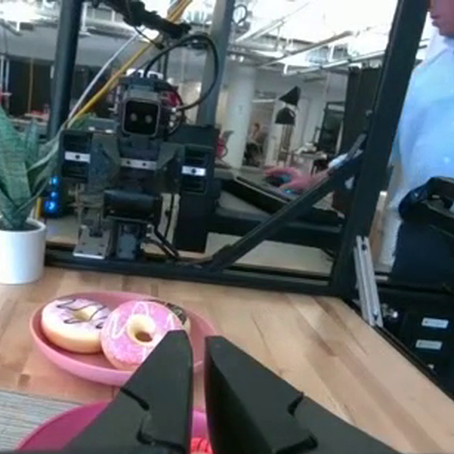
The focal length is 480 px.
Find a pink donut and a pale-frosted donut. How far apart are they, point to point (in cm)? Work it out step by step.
Pink donut: at (127, 331), depth ≈ 51.3 cm
Pale-frosted donut: at (74, 317), depth ≈ 55.2 cm
Gap across the image ≈ 6.5 cm
Depth gap = 55.2 - 51.3 = 3.9 cm
Straight-line distance = √(gap across the image² + depth gap²) = √(6.5² + 3.9²) = 7.6 cm
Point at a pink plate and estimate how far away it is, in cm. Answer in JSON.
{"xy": [55, 434], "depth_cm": 35.4}
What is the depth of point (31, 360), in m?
0.510
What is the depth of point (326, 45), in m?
4.078
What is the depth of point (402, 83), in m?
0.752
